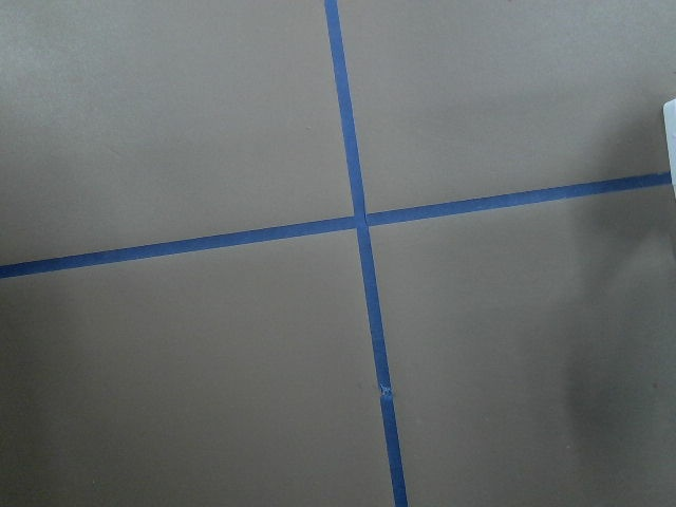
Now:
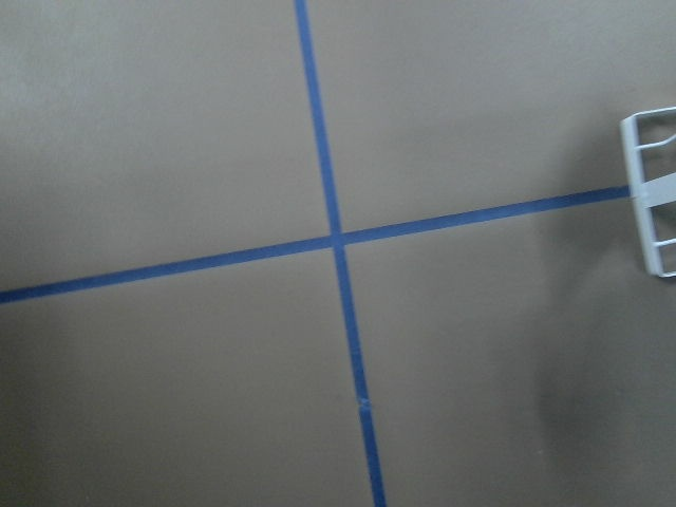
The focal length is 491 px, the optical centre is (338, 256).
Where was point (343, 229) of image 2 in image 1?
[368, 210]
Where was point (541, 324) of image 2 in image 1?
[572, 315]
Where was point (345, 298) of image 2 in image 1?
[369, 282]
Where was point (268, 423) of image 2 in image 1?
[284, 410]
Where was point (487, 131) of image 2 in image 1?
[522, 110]
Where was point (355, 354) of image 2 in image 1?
[377, 341]
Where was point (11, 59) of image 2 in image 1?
[19, 20]
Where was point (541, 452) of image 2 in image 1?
[568, 447]
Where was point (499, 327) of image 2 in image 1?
[528, 317]
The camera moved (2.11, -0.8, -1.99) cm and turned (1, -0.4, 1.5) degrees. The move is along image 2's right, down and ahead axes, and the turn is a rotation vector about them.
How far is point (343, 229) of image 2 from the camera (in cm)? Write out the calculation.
Same point in image 1: (368, 210)
Lens distortion: small
Corrected for the turn = (368, 210) rotated by (-1, 0.4, -1.5) degrees = (370, 218)
Shift in x = 370 − 343 = 27 px
Pixels from centre = 370 − 338 = 32 px
Depth = (focal length × move right − pixels from centre × move ahead) ÷ shift = (491 × 2.11 − 32 × (-1.99)) ÷ 27 = (1036.01 − (-63.68)) ÷ 27 = 1099.69 ÷ 27 = 40.7 cm
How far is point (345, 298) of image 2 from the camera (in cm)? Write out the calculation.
Same point in image 1: (369, 282)
Lens distortion: small
Corrected for the turn = (369, 282) rotated by (-1, 0.4, -1.5) degrees = (373, 290)
Shift in x = 373 − 345 = 28 px
Pixels from centre = 373 − 338 = 35 px
Depth = (focal length × move right − pixels from centre × move ahead) ÷ shift = (491 × 2.11 − 35 × (-1.99)) ÷ 28 = (1036.01 − (-69.65)) ÷ 28 = 1105.66 ÷ 28 = 39.5 cm
